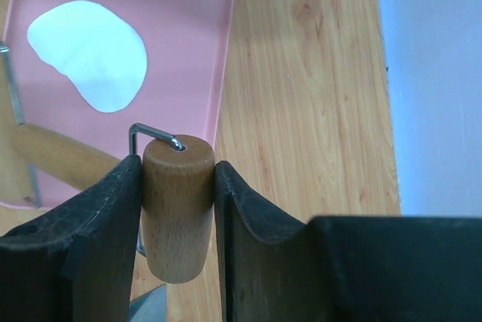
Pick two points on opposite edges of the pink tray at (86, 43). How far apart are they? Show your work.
True size ≈ 22.6 cm
Endpoints: (6, 43), (227, 43)
Size in pixels = 227 − 6 = 221 px
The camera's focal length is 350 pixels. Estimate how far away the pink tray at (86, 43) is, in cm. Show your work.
Distance from the camera = focal length × true size ÷ size in pixels = 350 × 22.6 ÷ 221 = 35.8 cm
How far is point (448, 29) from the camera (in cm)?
48.3
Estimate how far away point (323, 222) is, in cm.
3.7
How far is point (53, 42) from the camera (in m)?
0.319
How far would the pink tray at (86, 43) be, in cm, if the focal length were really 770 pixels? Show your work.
Distance from the camera = focal length × true size ÷ size in pixels = 770 × 22.6 ÷ 221 = 78.7 cm
